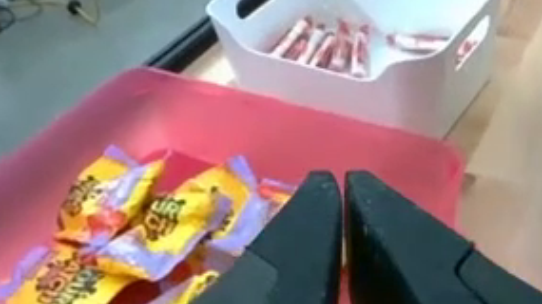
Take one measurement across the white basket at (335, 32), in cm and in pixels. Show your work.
True size ≈ 20.9 cm
Endpoints: (210, 16), (491, 54)
Size in the image = √((491 − 210)² + (54 − 16)²) = 284 px
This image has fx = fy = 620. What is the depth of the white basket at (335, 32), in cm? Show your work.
Distance = focal length × true size ÷ size in the image = 620 × 20.9 ÷ 284 = 45.6 cm
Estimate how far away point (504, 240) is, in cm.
34.9
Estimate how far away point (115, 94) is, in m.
0.438
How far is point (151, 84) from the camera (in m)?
0.440
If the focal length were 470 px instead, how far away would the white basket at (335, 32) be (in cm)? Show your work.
Distance = focal length × true size ÷ size in the image = 470 × 20.9 ÷ 284 = 34.6 cm
